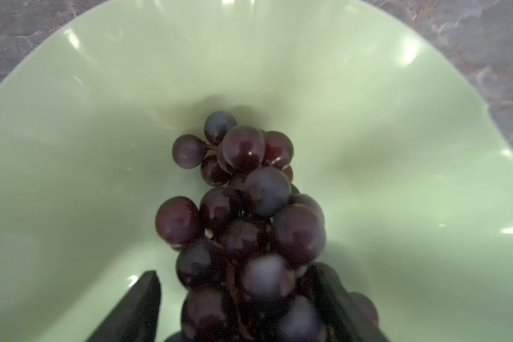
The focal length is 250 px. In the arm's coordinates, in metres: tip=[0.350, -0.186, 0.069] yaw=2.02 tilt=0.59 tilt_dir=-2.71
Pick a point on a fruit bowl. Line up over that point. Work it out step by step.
Fruit bowl: at (260, 45)
Where the gripper would land: (227, 288)
Gap right in the picture ≈ 0.014 m
Gap up in the picture ≈ 0.094 m
Picture right, in the arm's axes = (cos(yaw), sin(yaw)) = (cos(2.02), sin(2.02)) = (-0.434, 0.901)
Picture up, in the arm's axes = (-sin(yaw), cos(yaw)) = (-0.901, -0.434)
Move = gap right × picture right + gap up × picture up = 0.014 × (-0.434, 0.901) + 0.094 × (-0.901, -0.434) = (-0.091, -0.028) m
New position = tip + move = (0.350, -0.186) + (-0.091, -0.028) = (0.259, -0.214) m
Distance to move = √((-0.091)² + (-0.028)²) = 0.095 m
Lined up already (within 0.02 m)? 0.095 ≥ 0.02, so no
